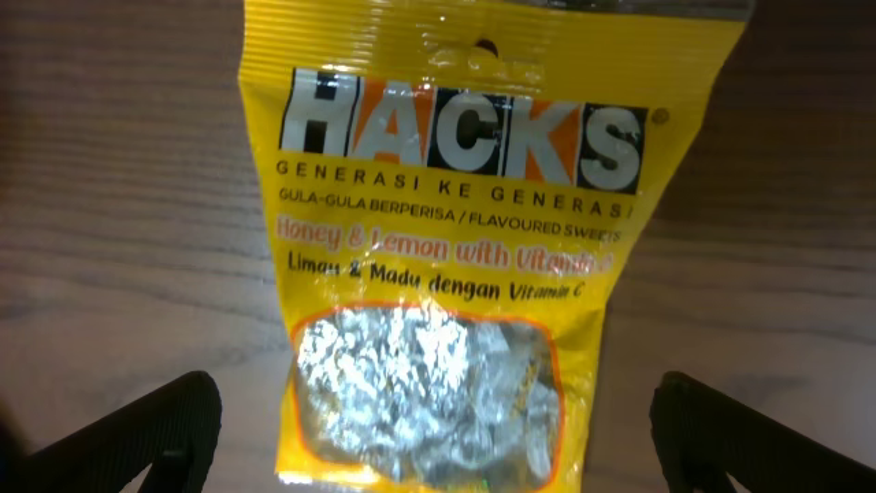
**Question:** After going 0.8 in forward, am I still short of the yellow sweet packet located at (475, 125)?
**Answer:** Yes.

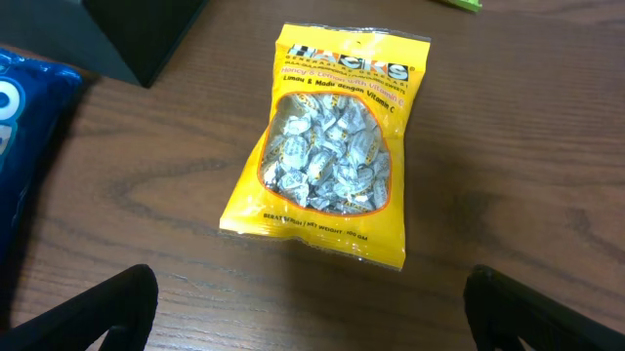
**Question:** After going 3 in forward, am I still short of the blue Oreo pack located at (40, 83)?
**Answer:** Yes.

